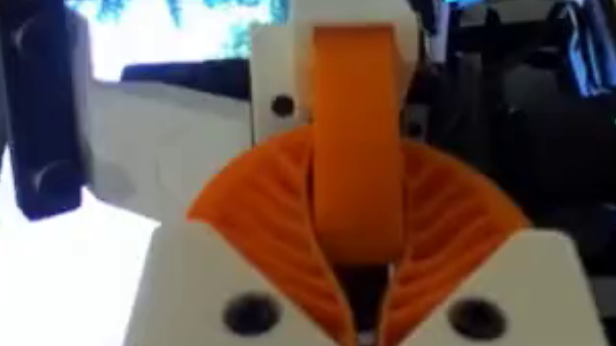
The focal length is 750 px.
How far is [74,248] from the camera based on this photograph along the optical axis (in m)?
2.90

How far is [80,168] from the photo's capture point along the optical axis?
1.096 feet

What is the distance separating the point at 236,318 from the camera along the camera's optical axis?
0.11m

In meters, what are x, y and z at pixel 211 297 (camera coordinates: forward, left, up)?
(0.116, 0.014, -0.019)

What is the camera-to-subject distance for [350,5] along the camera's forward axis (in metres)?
0.23

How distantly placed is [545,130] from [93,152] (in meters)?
0.23

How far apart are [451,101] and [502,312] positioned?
0.24 m

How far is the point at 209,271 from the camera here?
12.0 cm

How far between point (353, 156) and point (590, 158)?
0.958 ft

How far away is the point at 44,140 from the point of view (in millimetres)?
325

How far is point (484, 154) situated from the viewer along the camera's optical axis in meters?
0.37

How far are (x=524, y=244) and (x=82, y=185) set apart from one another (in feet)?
0.83

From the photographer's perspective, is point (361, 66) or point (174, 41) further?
point (174, 41)

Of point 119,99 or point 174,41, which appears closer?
point 119,99

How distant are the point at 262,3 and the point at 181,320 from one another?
364.3cm

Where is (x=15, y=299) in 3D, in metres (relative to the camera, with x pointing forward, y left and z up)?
(2.819, 1.058, -0.455)

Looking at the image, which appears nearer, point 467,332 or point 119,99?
point 467,332

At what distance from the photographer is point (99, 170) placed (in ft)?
1.07

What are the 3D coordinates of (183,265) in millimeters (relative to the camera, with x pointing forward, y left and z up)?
(122, 20, -14)

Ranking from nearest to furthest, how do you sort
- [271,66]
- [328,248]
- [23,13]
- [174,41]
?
1. [328,248]
2. [271,66]
3. [23,13]
4. [174,41]

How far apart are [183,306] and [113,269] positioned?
285.6cm

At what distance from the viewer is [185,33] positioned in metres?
3.63

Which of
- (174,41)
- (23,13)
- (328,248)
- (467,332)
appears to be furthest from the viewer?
(174,41)
